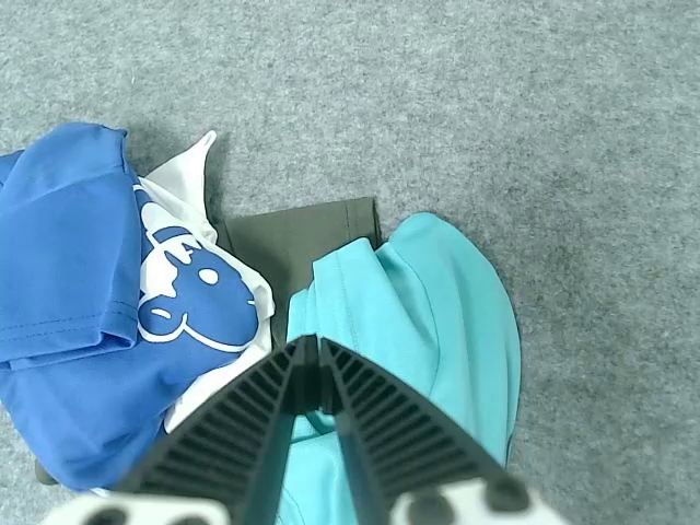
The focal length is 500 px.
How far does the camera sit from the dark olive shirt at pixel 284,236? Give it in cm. 30.2
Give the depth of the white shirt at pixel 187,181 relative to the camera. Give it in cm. 29.9
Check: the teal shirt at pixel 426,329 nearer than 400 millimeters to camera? Yes.
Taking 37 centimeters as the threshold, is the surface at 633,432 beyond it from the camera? No.
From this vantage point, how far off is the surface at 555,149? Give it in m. 0.302
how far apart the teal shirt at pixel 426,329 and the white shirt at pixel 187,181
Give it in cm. 16.5
